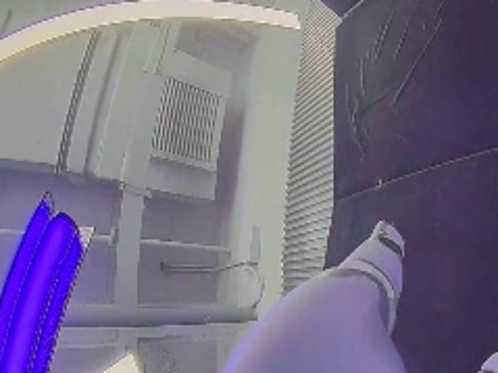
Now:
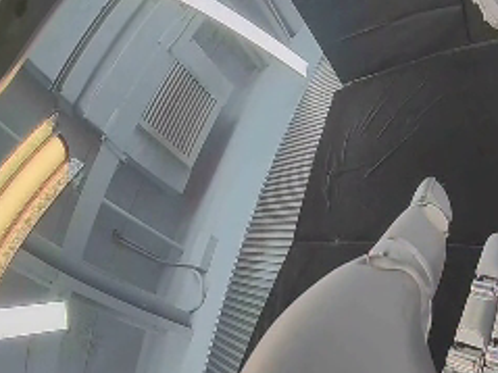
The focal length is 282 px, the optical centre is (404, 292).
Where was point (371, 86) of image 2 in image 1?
[374, 4]
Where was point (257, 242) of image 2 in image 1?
[299, 215]
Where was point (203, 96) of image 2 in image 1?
[205, 98]
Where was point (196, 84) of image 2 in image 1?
[195, 89]
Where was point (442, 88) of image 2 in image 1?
out of view
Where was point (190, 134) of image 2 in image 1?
[204, 139]
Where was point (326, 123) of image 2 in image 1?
[335, 65]
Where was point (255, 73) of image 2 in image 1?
[249, 51]
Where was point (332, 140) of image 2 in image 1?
[347, 79]
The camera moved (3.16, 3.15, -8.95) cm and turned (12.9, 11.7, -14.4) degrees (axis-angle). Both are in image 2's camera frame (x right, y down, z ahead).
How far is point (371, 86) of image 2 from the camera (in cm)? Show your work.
Same point in image 1: (374, 4)
Lens distortion: too large to triangulate
Depth by eye ≈ 125.2 cm
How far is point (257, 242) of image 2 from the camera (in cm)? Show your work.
Same point in image 1: (299, 215)
Lens distortion: too large to triangulate
Depth by eye ≈ 154.0 cm
